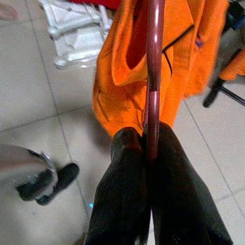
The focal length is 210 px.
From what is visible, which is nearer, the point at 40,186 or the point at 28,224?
the point at 40,186

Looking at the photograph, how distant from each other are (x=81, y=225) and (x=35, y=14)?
1008mm

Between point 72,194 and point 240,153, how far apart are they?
0.673 m

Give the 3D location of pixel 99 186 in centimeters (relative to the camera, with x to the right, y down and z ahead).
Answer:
(-0.7, 2.0, 6.6)

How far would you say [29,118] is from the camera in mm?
868

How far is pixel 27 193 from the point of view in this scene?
46.8 cm

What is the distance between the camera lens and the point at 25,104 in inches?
34.89

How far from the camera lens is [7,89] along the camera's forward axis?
35.59 inches

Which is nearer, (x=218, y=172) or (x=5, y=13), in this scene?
(x=218, y=172)

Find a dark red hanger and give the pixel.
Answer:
(152,77)

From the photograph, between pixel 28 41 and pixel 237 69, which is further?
pixel 28 41

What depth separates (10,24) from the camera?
1.025 metres

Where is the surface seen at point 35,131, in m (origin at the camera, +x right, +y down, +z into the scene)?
(-0.357, 0.035, 0.851)

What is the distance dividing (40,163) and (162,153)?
44.5 cm

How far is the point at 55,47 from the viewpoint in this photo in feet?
3.231

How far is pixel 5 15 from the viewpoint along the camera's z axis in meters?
1.042

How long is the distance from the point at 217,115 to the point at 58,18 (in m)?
0.855

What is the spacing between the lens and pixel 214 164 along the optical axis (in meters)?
0.789
